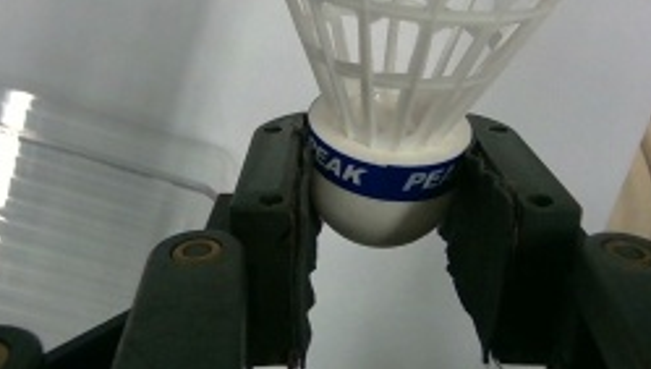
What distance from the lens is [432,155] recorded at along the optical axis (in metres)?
0.09

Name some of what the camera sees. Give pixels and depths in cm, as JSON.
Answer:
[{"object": "shuttlecock", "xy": [388, 184], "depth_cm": 8.8}]

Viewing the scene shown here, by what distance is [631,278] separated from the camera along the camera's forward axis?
6.7 centimetres

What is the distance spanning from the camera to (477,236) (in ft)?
0.29

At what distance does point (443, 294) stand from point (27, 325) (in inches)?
7.97

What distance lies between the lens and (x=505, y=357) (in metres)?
0.08

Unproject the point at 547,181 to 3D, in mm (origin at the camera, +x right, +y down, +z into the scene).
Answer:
(33, 0, 83)

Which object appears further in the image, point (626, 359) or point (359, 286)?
point (359, 286)

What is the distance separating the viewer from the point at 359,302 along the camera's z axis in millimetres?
290

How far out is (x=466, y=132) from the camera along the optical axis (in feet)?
0.30

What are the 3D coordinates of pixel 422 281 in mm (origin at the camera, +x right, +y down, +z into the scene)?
(49, 48, 291)

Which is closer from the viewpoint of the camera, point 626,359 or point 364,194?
point 626,359

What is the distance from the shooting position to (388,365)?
11.85 inches

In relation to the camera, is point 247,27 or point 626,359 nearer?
point 626,359

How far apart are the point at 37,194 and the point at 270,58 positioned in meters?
0.12

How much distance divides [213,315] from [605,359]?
0.140ft

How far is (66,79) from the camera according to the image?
0.809ft

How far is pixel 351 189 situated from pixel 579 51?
0.733ft
